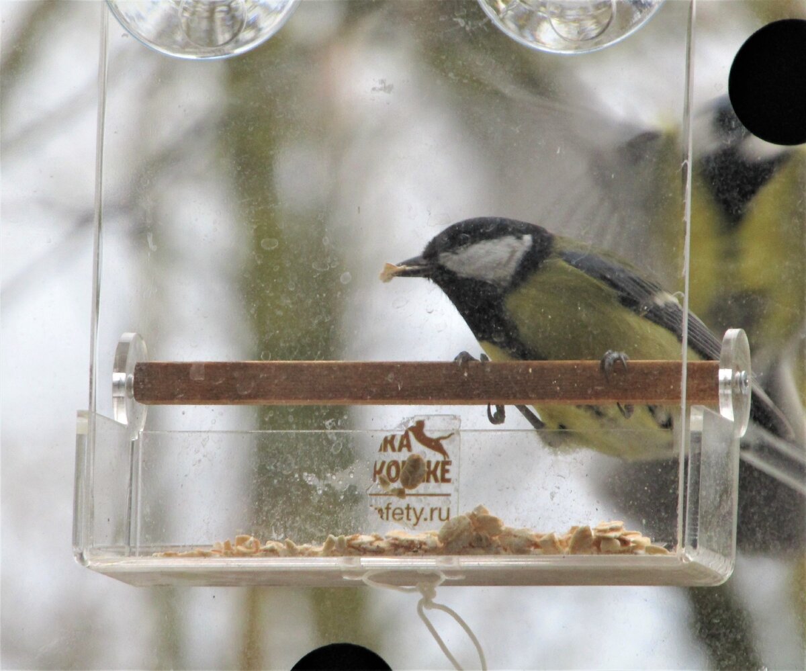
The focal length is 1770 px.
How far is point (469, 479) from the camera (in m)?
0.44
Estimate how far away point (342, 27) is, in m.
0.56
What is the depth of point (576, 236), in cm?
46.8
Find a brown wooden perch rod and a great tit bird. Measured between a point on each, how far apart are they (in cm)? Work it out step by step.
Brown wooden perch rod: at (423, 385), depth ≈ 44.8 cm
Great tit bird: at (569, 320), depth ≈ 46.9 cm
Offset in the image plane ≈ 4.2 cm
Depth offset = 46.9 - 44.8 = 2.1 cm
Straight-line distance = sqrt(offset in the image plane^2 + depth offset^2) = sqrt(4.2^2 + 2.1^2) = 4.7 cm
